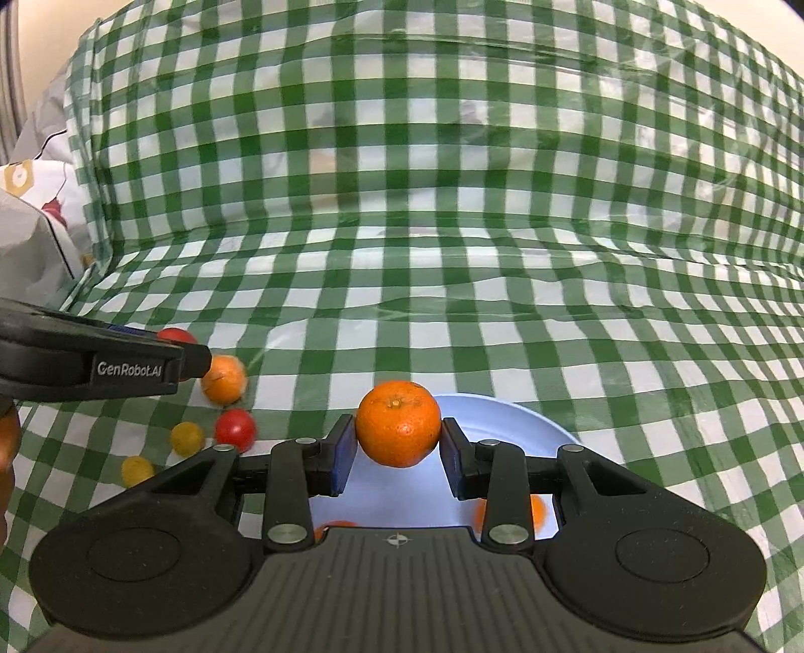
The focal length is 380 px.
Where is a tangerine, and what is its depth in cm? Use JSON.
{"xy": [397, 422], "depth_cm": 12.9}
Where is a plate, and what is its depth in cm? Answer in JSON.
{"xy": [381, 497], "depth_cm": 21.3}
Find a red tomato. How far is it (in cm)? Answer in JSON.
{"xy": [235, 427], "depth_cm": 23.4}
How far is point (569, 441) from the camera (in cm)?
21.3
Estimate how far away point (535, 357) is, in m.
0.293
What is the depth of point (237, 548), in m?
0.050
